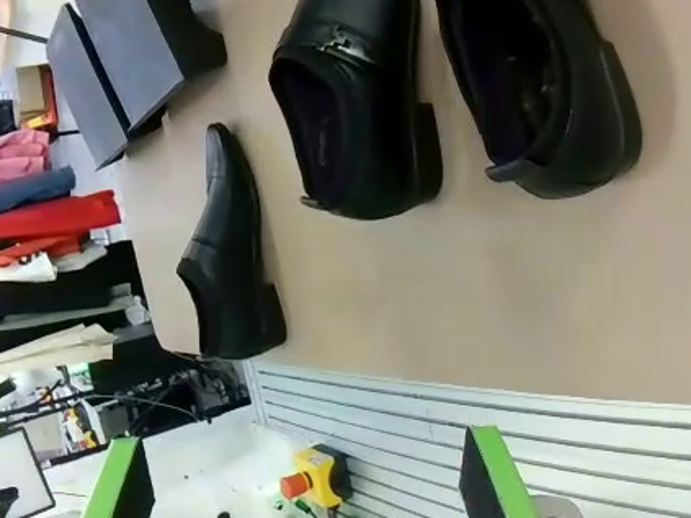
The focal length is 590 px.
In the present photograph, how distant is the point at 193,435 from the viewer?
4.384 feet

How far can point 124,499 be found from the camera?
0.115 meters

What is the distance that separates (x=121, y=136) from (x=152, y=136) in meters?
0.082

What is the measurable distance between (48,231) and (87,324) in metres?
0.387

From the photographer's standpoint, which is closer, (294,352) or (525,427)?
(525,427)

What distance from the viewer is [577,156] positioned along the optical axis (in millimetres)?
262

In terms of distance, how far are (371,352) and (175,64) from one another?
0.377 m

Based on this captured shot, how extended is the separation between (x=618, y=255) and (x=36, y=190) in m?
1.984

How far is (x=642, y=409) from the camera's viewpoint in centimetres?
47.3

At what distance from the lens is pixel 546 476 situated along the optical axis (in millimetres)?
577

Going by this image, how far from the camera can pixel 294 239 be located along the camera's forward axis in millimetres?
620

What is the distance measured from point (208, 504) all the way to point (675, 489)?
728mm

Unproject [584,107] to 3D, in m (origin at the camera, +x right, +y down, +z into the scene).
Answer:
(0.112, -0.071, 0.257)

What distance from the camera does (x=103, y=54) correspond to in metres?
0.744

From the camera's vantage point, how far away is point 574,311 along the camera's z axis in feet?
1.200

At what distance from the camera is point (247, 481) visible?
37.63 inches

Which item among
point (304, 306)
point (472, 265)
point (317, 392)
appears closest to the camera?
point (472, 265)

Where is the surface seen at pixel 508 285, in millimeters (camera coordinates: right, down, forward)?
(115, 18, 407)

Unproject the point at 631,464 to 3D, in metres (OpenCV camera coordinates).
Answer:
(0.269, 0.188, 0.488)

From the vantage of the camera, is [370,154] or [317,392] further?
[317,392]

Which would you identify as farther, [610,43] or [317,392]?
[317,392]

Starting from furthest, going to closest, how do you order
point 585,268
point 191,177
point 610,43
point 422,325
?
point 191,177 → point 422,325 → point 585,268 → point 610,43

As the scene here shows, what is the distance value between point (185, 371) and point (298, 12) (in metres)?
3.352
